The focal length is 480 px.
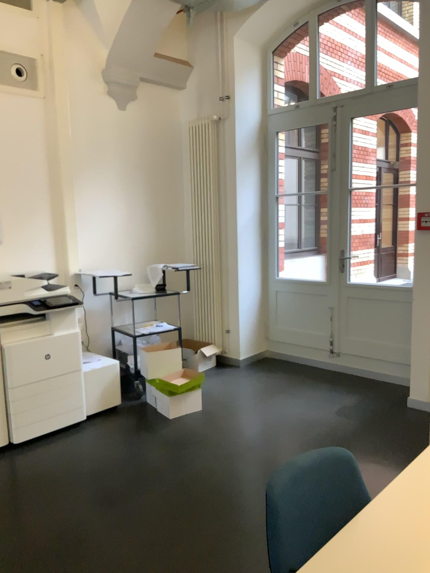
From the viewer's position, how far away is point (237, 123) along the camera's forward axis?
4957 mm

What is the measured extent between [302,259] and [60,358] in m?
2.62

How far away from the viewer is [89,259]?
462 centimetres

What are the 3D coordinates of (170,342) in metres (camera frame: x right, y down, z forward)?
(-0.41, 0.58, 4.44)

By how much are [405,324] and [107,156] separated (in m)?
3.24

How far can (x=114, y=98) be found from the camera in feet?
15.5

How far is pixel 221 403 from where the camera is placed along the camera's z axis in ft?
13.5

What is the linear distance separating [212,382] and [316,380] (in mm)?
991

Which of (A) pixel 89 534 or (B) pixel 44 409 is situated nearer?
(A) pixel 89 534

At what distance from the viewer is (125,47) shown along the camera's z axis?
174 inches

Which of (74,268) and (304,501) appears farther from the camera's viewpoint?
(74,268)

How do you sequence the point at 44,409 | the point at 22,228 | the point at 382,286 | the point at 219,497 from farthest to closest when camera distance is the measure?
1. the point at 382,286
2. the point at 22,228
3. the point at 44,409
4. the point at 219,497

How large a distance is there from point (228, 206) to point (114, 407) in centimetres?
227

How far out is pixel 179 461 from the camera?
3.10 meters

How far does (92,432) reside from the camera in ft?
11.7

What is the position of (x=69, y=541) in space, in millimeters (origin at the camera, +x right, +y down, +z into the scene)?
(-708, 1281, 2350)

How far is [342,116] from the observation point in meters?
4.52

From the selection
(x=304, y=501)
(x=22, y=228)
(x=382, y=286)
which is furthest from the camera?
(x=382, y=286)

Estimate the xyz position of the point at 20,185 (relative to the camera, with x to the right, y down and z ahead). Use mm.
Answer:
(-1638, -798, 4055)

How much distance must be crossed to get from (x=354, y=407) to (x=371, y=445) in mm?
663

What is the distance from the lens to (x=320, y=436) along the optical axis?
11.2 feet

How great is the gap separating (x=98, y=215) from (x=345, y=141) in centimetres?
247

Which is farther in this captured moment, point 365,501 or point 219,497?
point 219,497
